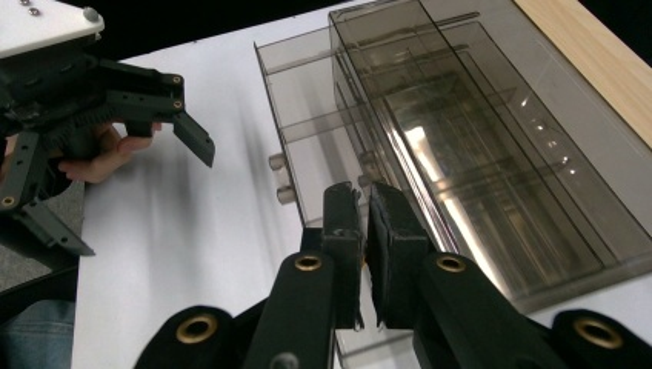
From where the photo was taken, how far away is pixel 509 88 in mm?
272

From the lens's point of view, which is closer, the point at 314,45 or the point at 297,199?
the point at 297,199

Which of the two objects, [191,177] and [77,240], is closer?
[77,240]

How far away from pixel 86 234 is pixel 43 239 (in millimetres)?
130

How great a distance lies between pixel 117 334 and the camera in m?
0.260

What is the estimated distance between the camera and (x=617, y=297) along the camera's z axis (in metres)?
0.242

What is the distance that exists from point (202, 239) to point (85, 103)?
5.30 inches

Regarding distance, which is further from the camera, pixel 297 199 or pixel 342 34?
pixel 342 34

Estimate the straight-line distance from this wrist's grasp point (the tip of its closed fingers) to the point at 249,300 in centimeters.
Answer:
18.7

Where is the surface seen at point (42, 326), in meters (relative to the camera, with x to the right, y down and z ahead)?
(-0.326, 0.164, 0.383)

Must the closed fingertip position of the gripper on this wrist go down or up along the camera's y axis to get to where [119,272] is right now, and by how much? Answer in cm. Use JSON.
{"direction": "down", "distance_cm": 6.9}

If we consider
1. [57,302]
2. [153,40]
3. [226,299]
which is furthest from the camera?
[153,40]

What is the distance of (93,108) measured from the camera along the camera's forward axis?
0.737 ft

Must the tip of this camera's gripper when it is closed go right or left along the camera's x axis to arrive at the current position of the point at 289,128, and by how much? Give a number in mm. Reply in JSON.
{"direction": "left", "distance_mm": 33}

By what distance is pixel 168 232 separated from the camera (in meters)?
0.297

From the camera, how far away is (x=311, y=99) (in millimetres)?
356

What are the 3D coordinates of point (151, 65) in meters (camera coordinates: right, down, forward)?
(-0.207, -0.142, 0.395)

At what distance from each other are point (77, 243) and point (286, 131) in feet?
0.463

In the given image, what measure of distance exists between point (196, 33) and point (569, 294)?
578 mm

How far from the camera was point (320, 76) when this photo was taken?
1.218 ft

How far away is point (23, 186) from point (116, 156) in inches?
3.68

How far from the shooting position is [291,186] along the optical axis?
0.209 meters

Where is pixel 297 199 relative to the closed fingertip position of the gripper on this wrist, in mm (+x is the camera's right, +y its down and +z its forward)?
(-26, 3, 94)

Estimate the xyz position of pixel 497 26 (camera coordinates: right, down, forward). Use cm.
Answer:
(14.4, -13.2, 27.9)

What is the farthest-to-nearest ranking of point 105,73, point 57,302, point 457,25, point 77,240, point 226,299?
point 57,302 → point 457,25 → point 226,299 → point 105,73 → point 77,240

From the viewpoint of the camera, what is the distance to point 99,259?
11.42 inches
